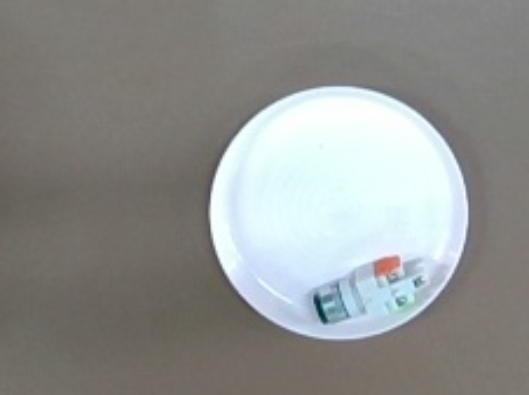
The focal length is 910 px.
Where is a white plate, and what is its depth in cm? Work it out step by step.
Position in the image: (333, 183)
Opposite edges: (211, 212), (466, 212)
Size in pixels = 466 − 211 = 255 px
True size ≈ 18.3 cm
Depth = focal length × true size / size in pixels = 910 × 18.3 / 255 = 65.3 cm
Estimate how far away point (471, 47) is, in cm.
64.9
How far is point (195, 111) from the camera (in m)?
0.659
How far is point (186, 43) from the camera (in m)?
0.653
